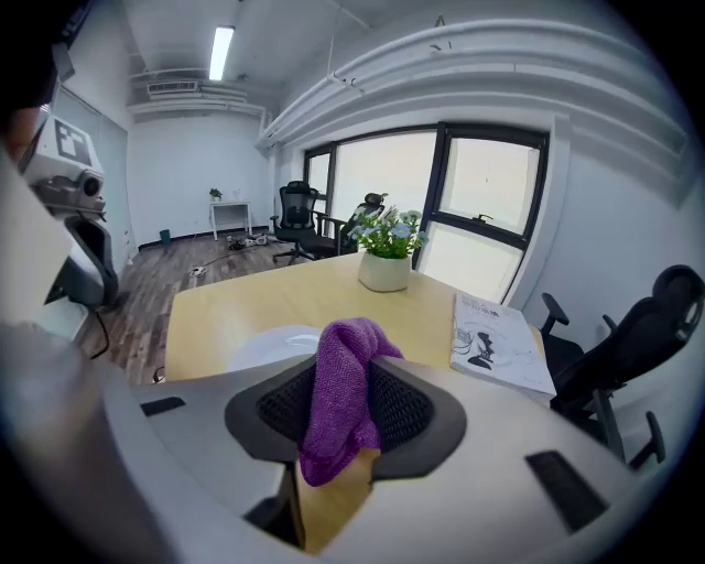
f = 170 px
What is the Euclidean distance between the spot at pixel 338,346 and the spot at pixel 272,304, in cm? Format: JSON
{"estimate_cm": 24.8}
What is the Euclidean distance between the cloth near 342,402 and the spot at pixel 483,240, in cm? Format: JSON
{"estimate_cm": 166.7}
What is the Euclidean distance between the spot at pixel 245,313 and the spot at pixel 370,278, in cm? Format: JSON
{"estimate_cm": 26.1}
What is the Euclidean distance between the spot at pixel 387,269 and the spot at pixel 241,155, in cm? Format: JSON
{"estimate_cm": 419.7}
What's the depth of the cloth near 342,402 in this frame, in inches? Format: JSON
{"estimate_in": 3.0}
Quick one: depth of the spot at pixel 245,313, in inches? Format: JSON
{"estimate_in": 10.2}
